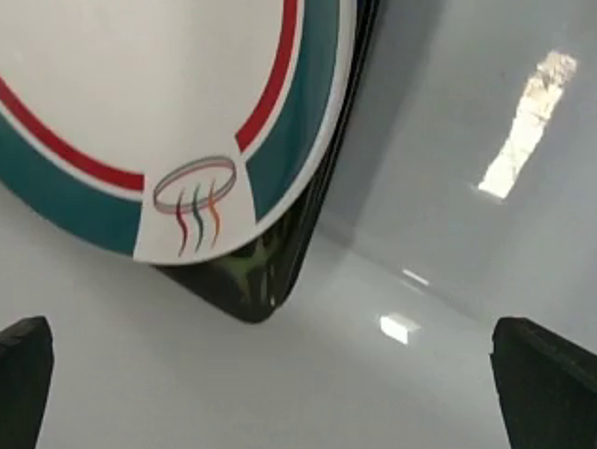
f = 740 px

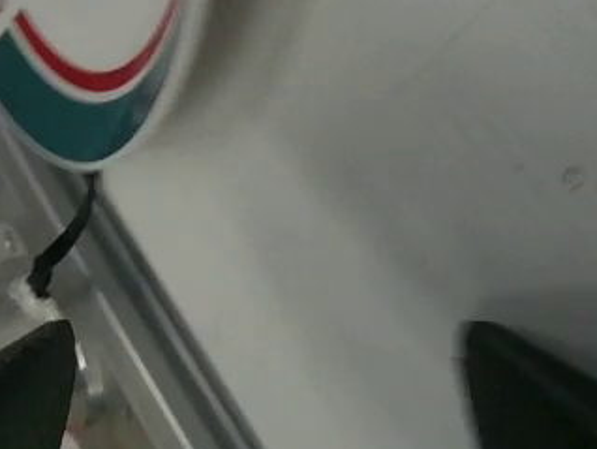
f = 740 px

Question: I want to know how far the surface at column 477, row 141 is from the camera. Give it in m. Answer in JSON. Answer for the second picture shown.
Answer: {"result_m": 0.134}

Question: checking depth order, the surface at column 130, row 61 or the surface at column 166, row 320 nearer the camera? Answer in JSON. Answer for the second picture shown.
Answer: {"result": "surface at column 130, row 61"}

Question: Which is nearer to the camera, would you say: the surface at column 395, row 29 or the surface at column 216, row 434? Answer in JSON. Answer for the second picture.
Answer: {"result": "surface at column 395, row 29"}

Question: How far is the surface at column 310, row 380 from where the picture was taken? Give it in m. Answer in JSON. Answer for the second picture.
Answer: {"result_m": 0.200}

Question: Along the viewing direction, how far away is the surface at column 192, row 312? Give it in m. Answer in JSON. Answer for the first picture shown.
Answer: {"result_m": 0.263}

